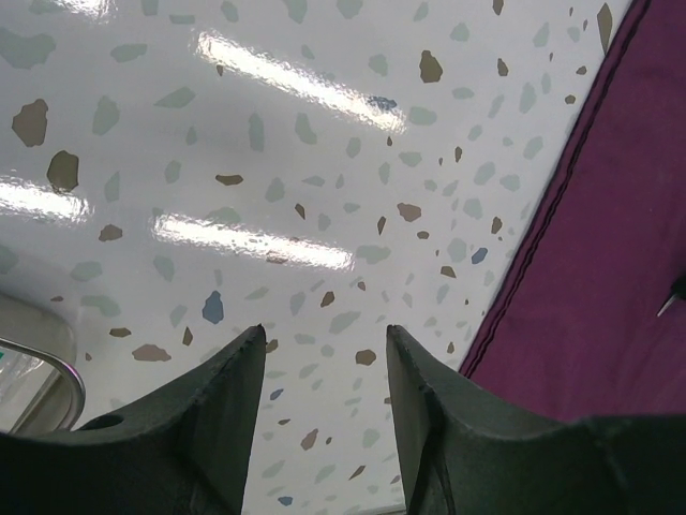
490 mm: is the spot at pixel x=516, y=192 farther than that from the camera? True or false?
False
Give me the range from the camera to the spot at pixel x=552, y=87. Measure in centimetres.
Its depth is about 29.0 cm.
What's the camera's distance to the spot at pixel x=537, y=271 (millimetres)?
About 352 mm from the camera.
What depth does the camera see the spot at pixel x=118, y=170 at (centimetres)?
I'd estimate 19.9 cm.
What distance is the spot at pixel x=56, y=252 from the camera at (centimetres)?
The camera is 20.1 cm from the spot at pixel x=56, y=252.
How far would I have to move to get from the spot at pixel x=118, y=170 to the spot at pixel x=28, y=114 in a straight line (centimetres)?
~3.9 cm
